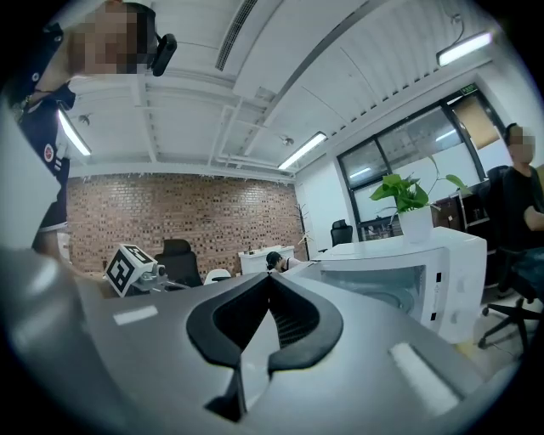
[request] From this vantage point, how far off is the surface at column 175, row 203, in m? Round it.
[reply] I'd say 2.04 m.
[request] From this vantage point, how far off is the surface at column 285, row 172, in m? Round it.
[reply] I'd say 3.54 m.
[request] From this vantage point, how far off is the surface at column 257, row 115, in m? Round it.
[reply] I'd say 1.74 m.
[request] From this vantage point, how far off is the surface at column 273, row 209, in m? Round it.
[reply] I'd say 3.12 m.
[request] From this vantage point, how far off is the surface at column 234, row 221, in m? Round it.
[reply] I'd say 2.57 m.
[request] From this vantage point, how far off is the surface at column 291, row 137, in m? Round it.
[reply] I'd say 2.34 m.
